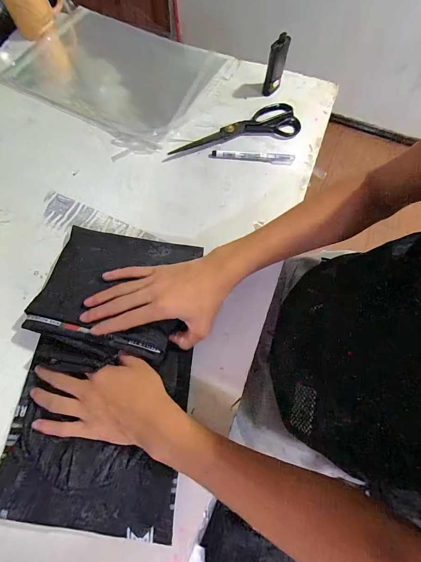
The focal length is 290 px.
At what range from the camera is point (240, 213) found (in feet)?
1.50

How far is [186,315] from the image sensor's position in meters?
0.34

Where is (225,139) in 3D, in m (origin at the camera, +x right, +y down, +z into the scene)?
(0.025, -0.246, 0.490)

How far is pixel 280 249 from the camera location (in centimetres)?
36.0

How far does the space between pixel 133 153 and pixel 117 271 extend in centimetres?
24.6

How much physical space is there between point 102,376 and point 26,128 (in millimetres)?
462

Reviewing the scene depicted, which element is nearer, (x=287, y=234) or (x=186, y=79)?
(x=287, y=234)

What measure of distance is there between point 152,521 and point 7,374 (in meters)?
0.24

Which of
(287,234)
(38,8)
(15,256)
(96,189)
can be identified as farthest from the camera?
(38,8)

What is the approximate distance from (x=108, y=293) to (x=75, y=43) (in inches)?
25.01

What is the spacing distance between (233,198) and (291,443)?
0.36 meters

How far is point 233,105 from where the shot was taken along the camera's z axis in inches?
21.05

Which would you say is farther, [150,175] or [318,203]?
[150,175]

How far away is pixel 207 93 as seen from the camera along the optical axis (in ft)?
1.78

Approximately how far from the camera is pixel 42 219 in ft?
1.45

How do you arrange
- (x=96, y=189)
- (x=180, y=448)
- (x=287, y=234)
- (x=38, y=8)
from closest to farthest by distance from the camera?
(x=180, y=448)
(x=287, y=234)
(x=96, y=189)
(x=38, y=8)

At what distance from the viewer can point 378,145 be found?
5.511ft

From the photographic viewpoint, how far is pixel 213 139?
486mm

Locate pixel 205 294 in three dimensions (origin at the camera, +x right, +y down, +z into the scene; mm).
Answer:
(-6, 15, 337)

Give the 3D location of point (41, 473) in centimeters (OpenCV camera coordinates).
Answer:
(-17.4, 19.7, 30.1)

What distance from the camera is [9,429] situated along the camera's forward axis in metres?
0.34

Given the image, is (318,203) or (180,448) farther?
(318,203)

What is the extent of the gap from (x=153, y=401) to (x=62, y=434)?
10.8 centimetres
